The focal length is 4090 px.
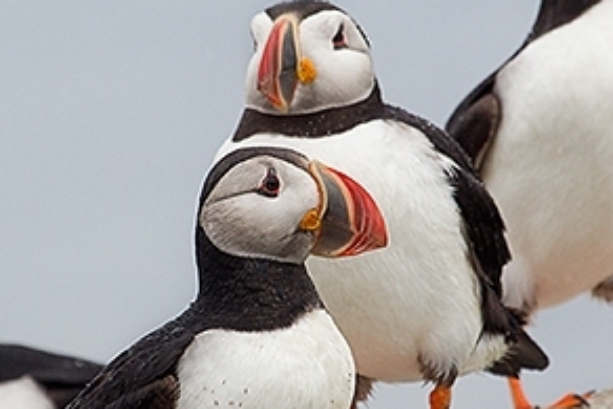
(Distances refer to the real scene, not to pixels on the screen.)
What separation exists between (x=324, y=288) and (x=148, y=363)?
2041 millimetres

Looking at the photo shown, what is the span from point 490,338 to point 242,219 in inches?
102

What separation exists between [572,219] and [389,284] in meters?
2.13

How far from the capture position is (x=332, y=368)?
7.77 meters

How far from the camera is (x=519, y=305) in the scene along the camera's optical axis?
12296 millimetres

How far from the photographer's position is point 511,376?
36.7ft

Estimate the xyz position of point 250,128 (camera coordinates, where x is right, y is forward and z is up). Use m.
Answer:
(-0.13, 9.58, 0.18)

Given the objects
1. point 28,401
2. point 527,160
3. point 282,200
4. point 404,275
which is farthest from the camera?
point 28,401

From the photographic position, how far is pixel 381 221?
808 centimetres

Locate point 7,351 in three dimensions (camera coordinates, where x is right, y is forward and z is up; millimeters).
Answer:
(-1078, 14748, -530)

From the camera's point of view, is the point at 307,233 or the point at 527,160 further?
the point at 527,160

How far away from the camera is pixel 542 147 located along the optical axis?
37.9 feet

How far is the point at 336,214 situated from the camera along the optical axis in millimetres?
7957

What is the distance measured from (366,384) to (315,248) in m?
2.61

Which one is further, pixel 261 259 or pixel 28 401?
pixel 28 401

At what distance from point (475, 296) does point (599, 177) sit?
62.4 inches

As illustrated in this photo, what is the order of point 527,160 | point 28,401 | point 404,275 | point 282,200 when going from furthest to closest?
1. point 28,401
2. point 527,160
3. point 404,275
4. point 282,200

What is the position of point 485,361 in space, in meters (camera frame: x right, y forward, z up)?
(0.46, 10.44, -0.40)

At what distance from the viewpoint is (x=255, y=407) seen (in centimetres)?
757

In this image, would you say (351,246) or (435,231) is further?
(435,231)

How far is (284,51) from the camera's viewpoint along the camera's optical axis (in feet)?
30.5

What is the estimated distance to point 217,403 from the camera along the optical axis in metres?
7.55

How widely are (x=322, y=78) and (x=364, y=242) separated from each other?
150 cm
